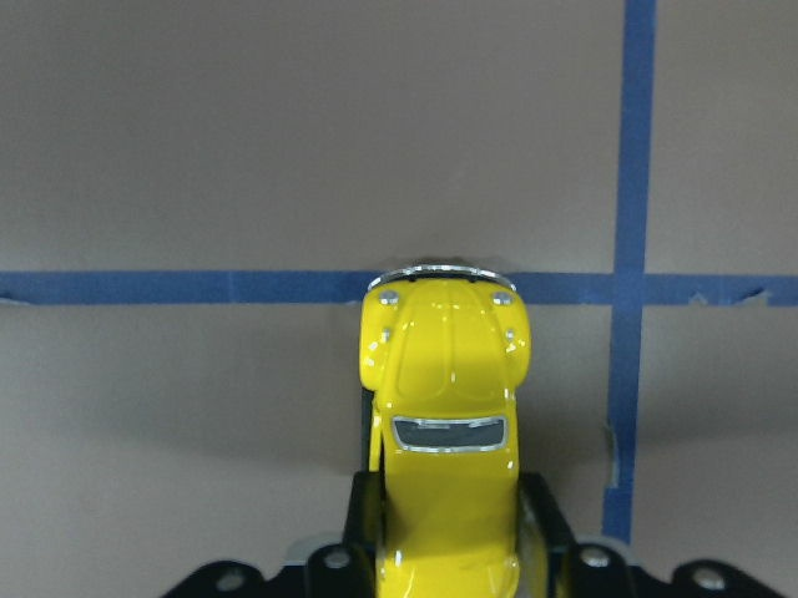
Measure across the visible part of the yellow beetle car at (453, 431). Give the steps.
Actual span ~ 3.9 cm
Opposite edges: (370, 431), (516, 431)
Apparent span = 516 - 370 = 146 px
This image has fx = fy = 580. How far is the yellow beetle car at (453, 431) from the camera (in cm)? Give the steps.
Depth = focal length * actual span / apparent span = 580 * 3.9 / 146 = 15.5 cm
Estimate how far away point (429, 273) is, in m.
0.170
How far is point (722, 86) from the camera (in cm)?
17.4
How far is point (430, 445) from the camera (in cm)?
13.8
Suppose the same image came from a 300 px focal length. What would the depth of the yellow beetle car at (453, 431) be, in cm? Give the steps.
Depth = focal length * actual span / apparent span = 300 * 3.9 / 146 = 8.0 cm
